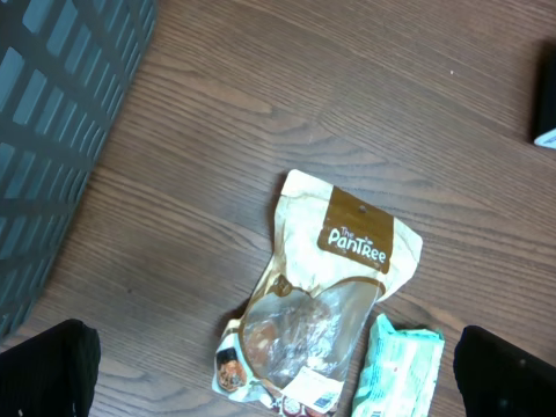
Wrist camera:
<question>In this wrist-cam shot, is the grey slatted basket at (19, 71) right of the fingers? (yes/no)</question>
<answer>no</answer>
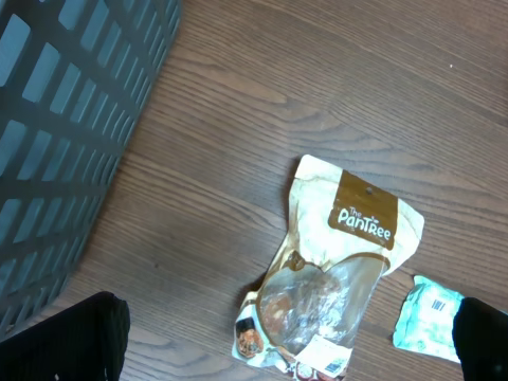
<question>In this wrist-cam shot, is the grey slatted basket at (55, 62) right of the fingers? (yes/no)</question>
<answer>no</answer>
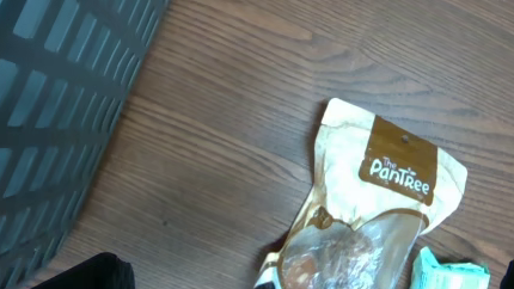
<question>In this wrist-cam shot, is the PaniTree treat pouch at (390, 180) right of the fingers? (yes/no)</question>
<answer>yes</answer>
